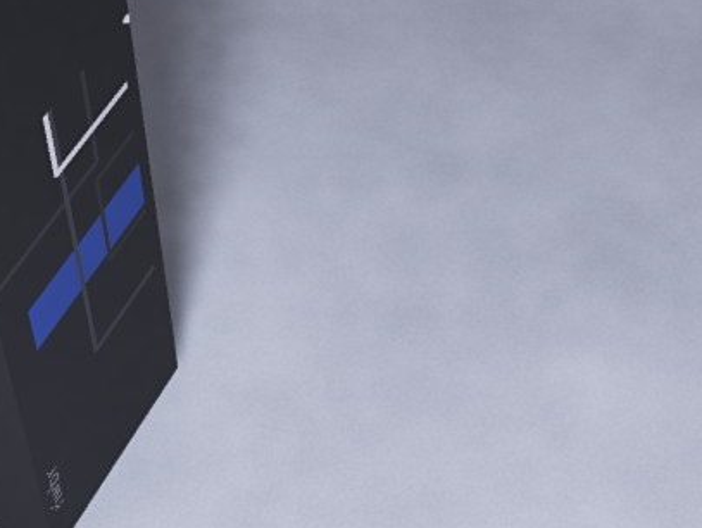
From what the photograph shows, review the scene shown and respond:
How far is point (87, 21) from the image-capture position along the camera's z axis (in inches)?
13.12

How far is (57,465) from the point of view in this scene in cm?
38.4

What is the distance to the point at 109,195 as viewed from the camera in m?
0.367

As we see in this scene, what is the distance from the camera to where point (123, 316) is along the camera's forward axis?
0.393 m

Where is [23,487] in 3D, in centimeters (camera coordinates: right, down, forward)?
(-7.3, 5.0, 38.2)

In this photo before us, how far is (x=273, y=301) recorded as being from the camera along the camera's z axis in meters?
0.451

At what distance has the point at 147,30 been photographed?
523 mm

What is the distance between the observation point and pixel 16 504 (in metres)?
0.389

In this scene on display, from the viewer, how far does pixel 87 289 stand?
0.371m

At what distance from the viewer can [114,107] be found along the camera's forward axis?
356 millimetres
